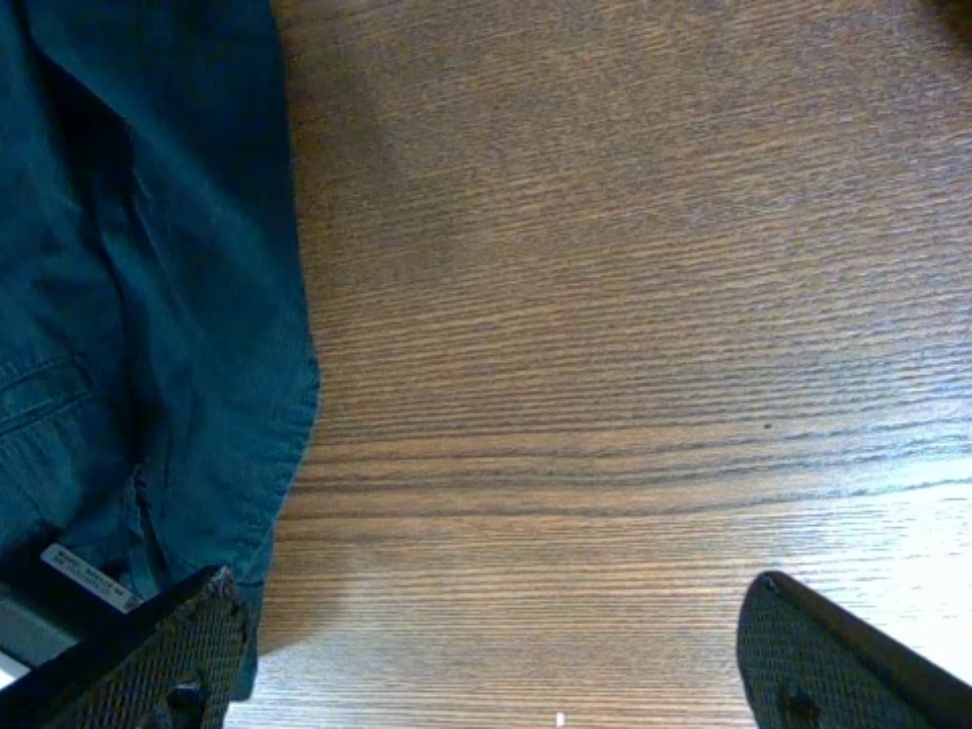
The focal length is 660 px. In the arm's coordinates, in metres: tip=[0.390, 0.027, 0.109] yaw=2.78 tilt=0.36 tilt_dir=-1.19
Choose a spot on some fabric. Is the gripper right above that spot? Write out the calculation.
Fabric: at (84, 363)
Spot straight below the gripper: (584, 413)
Gap right in the image ~ -0.183 m
Gap up in the image ~ 0.008 m
Image right, in the arm's axes = (cos(yaw), sin(yaw)) = (cos(2.78), sin(2.78)) = (-0.935, 0.354)
Image up, in the arm's axes = (-sin(yaw), cos(yaw)) = (-0.354, -0.935)
Move = gap right * image right + gap up * image up = -0.183 * (-0.935, 0.354) + 0.008 * (-0.354, -0.935) = (0.168, -0.072) m
Goal = tip + move = (0.390, 0.027) + (0.168, -0.072) = (0.558, -0.045) m
Length of the move = sqrt(0.168**2 + (-0.072)**2) = 0.183 m
Lined up (within 0.02 m)? 0.183 >= 0.02, so no
